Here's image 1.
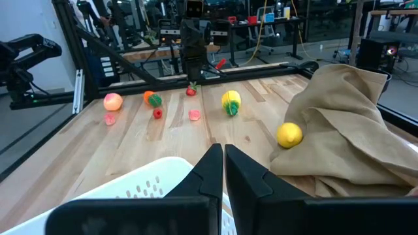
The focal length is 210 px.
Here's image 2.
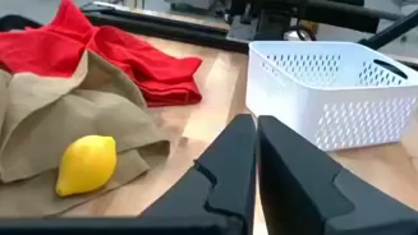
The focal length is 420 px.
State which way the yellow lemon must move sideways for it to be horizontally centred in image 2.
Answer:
right
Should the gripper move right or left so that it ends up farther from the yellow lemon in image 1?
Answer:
left
